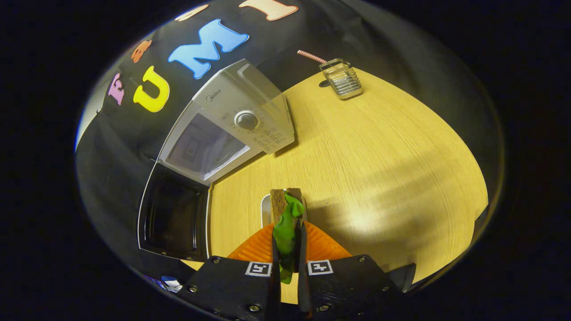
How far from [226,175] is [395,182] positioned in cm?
48.5

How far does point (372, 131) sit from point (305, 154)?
15.4cm

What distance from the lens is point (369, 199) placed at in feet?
0.623

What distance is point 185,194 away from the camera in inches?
16.10

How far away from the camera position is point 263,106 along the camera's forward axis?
253 mm

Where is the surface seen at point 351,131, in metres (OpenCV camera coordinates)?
(0.128, -0.084, 0.279)

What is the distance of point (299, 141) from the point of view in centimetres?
35.1

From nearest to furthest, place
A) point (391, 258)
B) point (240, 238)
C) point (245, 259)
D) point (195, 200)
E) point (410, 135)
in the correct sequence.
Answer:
point (245, 259), point (391, 258), point (410, 135), point (240, 238), point (195, 200)

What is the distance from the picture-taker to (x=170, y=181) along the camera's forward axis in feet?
1.205

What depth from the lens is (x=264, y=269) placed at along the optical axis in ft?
0.199

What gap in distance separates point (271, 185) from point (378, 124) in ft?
0.913

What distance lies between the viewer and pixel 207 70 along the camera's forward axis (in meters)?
0.452

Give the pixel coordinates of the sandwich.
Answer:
[285,218]

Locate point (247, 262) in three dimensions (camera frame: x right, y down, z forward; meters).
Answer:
(-0.025, 0.065, 0.066)

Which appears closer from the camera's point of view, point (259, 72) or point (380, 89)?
point (380, 89)

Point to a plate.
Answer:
[266, 206]

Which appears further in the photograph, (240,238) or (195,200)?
(195,200)

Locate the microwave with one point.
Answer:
[232,125]

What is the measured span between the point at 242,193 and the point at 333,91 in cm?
45.1

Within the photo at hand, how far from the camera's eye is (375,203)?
0.593ft
